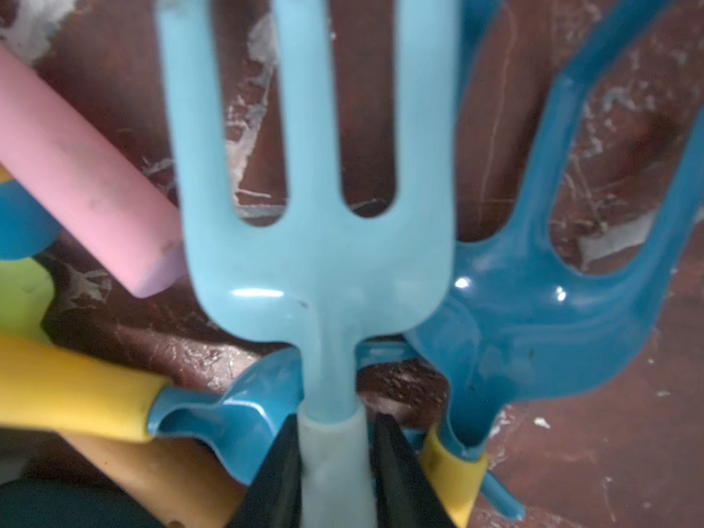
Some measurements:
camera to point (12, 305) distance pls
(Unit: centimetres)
9.9 centimeters
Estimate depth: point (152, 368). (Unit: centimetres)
11.7 centimeters
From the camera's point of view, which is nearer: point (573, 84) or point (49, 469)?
point (573, 84)
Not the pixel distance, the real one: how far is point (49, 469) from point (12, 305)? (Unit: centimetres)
9.4 centimeters
